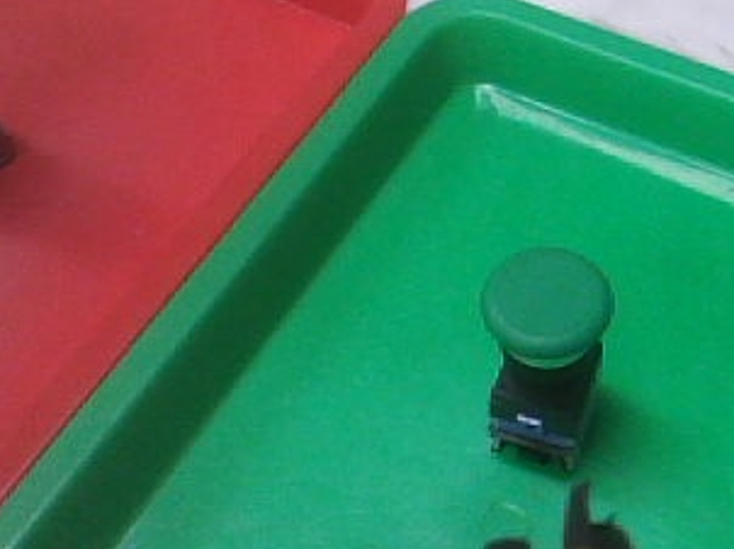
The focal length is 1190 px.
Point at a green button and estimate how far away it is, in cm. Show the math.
Location: (548, 304)
Edges: (503, 347), (589, 262)
Span in the image = √((589 − 503)² + (347 − 262)²) = 121 px
True span ≈ 3.7 cm
Depth = focal length × true span / span in the image = 1190 × 3.7 / 121 = 36.4 cm
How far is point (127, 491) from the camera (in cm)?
37.8
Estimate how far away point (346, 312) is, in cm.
42.7
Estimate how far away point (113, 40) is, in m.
0.501
